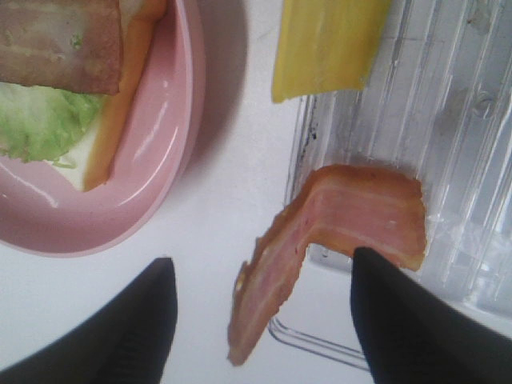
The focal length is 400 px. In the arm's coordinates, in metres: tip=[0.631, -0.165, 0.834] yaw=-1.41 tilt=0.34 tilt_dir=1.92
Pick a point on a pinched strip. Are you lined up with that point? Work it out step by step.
Pinched strip: pixel (349, 207)
Going straight down, the gripper lands at: (256, 280)
Error right in the image ~ 0.020 m
Error up in the image ~ -0.009 m, after correcting for the viewing angle (in raw pixels, the point is above the landing spot)
Image right, in the arm's axes = (cos(yaw), sin(yaw)) = (cos(-1.41), sin(-1.41)) = (0.160, -0.987)
Image up, in the arm's axes = (-sin(yaw), cos(yaw)) = (0.987, 0.160)
Move = error right * image right + error up * image up = 0.020 * (0.160, -0.987) + (-0.009) * (0.987, 0.160) = (-0.006, -0.021) m
Target = tip + move = (0.631, -0.165) + (-0.006, -0.021) = (0.625, -0.186) m
Distance to move = sqrt((-0.006)**2 + (-0.021)**2) = 0.022 m
Lined up (within 0.02 m)? 0.022 >= 0.02, so no
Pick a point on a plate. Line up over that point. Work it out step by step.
Plate: pixel (49, 219)
Going straight down, the gripper lands at: (256, 280)
Error right in the image ~ -0.149 m
Error up in the image ~ -0.044 m, after correcting for the viewing angle (in raw pixels, the point is above the landing spot)
Image right, in the arm's axes = (cos(yaw), sin(yaw)) = (cos(-1.41), sin(-1.41)) = (0.160, -0.987)
Image up, in the arm's axes = (-sin(yaw), cos(yaw)) = (0.987, 0.160)
Move = error right * image right + error up * image up = -0.149 * (0.160, -0.987) + (-0.044) * (0.987, 0.160) = (-0.067, 0.140) m
Target = tip + move = (0.631, -0.165) + (-0.067, 0.140) = (0.564, -0.025) m
Distance to move = sqrt((-0.067)**2 + 0.140**2) = 0.155 m
Lined up to begin with (within 0.02 m)? 0.155 >= 0.02, so no
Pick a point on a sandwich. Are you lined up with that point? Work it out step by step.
Sandwich: pixel (74, 55)
Going straight down, the gripper lands at: (256, 280)
Error right in the image ~ -0.102 m
Error up in the image ~ 0.053 m
Image right, in the arm's axes = (cos(yaw), sin(yaw)) = (cos(-1.41), sin(-1.41)) = (0.160, -0.987)
Image up, in the arm's axes = (-sin(yaw), cos(yaw)) = (0.987, 0.160)
Move = error right * image right + error up * image up = -0.102 * (0.160, -0.987) + 0.053 * (0.987, 0.160) = (0.036, 0.109) m
Target = tip + move = (0.631, -0.165) + (0.036, 0.109) = (0.667, -0.056) m
Distance to move = sqrt(0.036**2 + 0.109**2) = 0.115 m
Lined up (within 0.02 m)? 0.115 >= 0.02, so no
